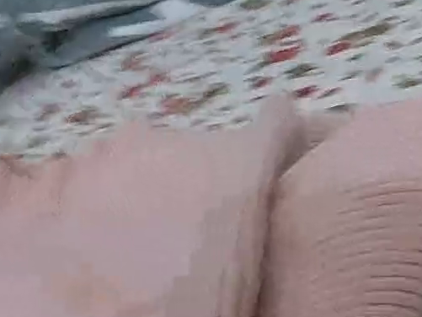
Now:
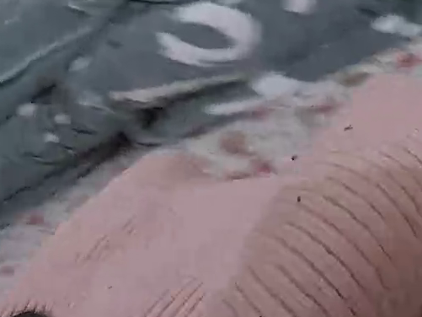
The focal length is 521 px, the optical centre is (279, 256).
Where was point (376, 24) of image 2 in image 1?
out of view
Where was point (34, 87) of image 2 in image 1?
out of view
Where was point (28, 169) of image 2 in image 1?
out of view
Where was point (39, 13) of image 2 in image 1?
out of view
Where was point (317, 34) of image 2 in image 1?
out of view
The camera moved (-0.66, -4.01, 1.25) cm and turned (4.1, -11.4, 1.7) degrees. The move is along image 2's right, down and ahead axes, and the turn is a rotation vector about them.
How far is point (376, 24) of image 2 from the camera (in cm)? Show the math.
In image 1: out of view, so can't triangulate
Depth by eye ≈ 40.1 cm
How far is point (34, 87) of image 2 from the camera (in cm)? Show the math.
In image 1: out of view, so can't triangulate
Depth by eye ≈ 54.5 cm
